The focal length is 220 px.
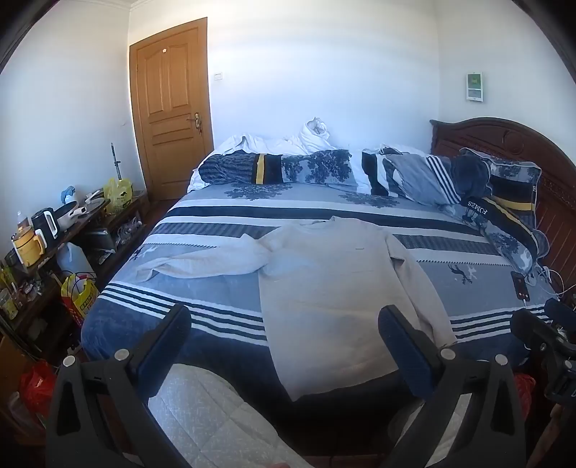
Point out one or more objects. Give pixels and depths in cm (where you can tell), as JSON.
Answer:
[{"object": "rolled duvet", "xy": [281, 167], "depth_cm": 122.2}, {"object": "wooden door", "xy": [169, 108], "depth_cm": 179.8}, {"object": "cluttered side table", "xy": [81, 225]}, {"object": "light grey long-sleeved sweater", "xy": [324, 284], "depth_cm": 57.3}, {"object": "wooden headboard", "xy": [511, 144]}, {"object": "blue striped bed", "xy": [202, 306], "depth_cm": 52.6}]

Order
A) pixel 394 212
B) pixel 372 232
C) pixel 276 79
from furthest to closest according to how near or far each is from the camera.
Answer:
pixel 276 79, pixel 394 212, pixel 372 232

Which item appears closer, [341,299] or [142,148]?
[341,299]

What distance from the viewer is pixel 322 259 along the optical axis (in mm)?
672

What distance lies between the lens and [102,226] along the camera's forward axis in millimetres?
1223

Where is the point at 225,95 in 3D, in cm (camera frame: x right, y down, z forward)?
(-57.5, -140.9, 175.3)

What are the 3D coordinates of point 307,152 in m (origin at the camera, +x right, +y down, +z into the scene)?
(0.146, -0.582, 1.380)

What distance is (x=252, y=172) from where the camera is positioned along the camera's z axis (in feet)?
4.040

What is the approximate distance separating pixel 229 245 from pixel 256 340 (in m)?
0.379

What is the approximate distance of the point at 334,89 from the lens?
1684mm

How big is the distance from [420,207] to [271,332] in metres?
0.999

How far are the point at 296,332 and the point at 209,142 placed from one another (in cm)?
215.8

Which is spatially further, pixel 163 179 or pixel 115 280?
pixel 163 179

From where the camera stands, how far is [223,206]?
3.391 feet

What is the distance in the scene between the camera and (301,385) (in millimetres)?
381

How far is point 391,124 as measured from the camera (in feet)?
5.981

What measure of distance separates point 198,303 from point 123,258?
4.488ft

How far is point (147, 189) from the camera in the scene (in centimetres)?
232.3
